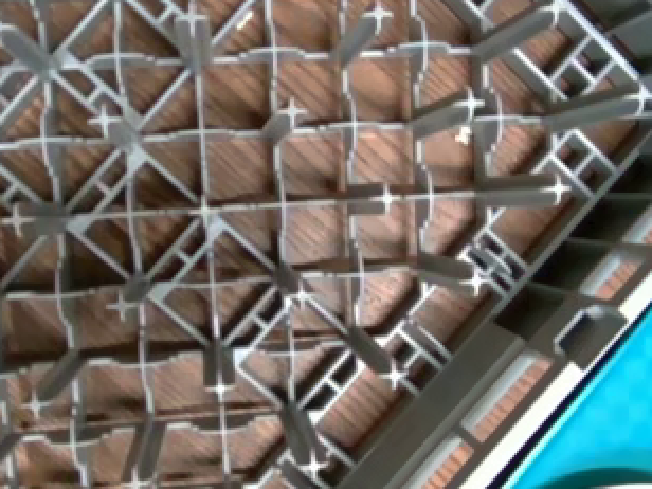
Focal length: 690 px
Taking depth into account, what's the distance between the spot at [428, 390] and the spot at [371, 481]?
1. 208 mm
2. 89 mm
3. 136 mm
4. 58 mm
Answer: 4.
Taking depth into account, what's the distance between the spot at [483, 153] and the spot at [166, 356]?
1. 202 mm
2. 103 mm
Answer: 1.
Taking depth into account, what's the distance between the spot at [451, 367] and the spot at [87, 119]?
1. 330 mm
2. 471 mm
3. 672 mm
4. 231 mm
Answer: 4.
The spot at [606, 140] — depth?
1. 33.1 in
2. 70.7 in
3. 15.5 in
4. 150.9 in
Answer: 3.
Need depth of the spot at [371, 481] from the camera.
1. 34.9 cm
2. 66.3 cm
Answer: 1.
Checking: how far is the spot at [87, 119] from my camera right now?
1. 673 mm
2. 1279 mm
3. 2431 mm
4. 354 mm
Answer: 4.
